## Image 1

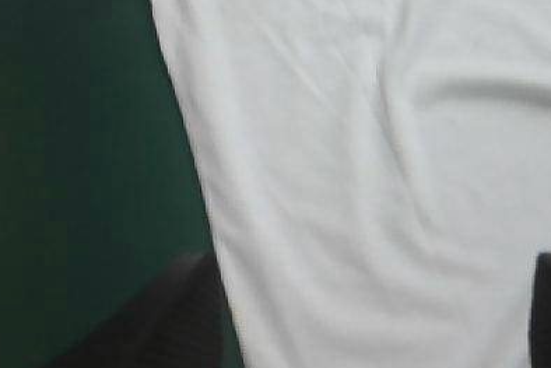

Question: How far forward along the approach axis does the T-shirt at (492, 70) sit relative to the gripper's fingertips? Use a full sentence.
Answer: The forward distance from the fingertips along the approach axis to the T-shirt at (492, 70) is 34.3 cm.

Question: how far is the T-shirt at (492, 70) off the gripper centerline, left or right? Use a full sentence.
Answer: The arm's lateral step to align the jaws with the T-shirt at (492, 70) is 8.1 cm to the right.

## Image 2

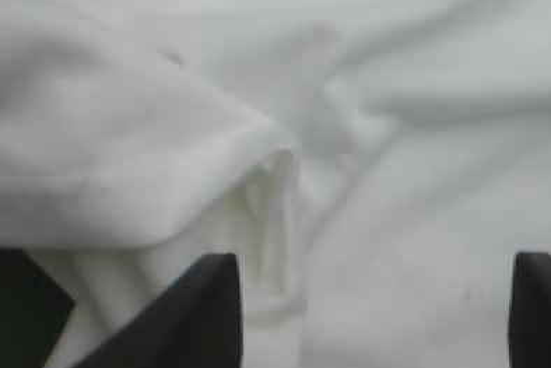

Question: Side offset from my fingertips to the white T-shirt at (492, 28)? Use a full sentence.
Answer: Measured left/right from the fingertips, the white T-shirt at (492, 28) sits 4.0 cm to the right.

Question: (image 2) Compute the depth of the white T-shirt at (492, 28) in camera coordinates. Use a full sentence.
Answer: The white T-shirt at (492, 28) has a depth from the camera of 24.0 cm.

